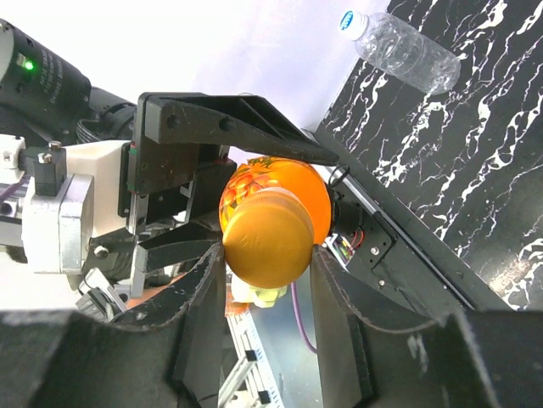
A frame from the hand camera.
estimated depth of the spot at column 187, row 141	187 mm
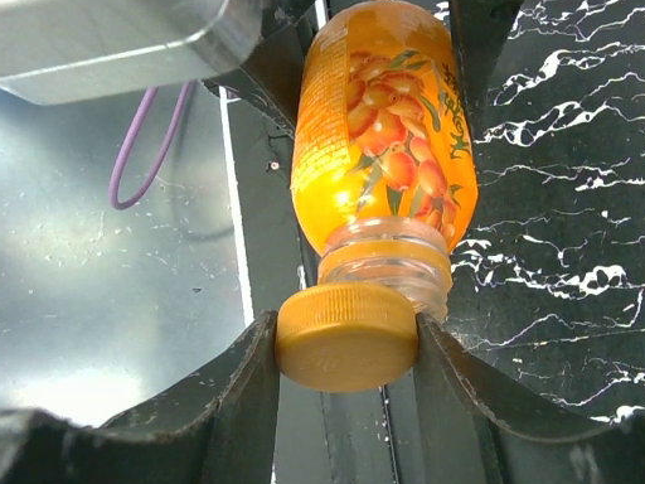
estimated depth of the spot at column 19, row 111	607 mm
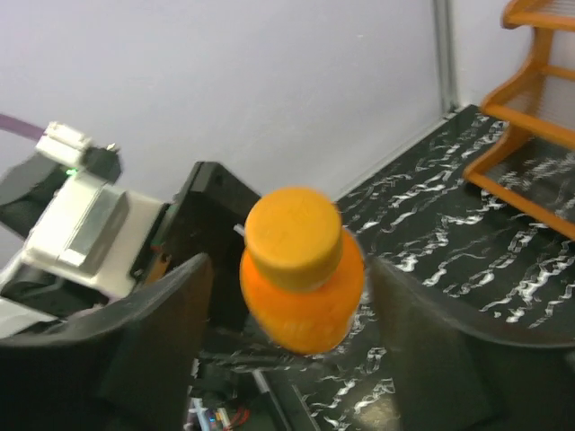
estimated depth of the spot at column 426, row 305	91 mm
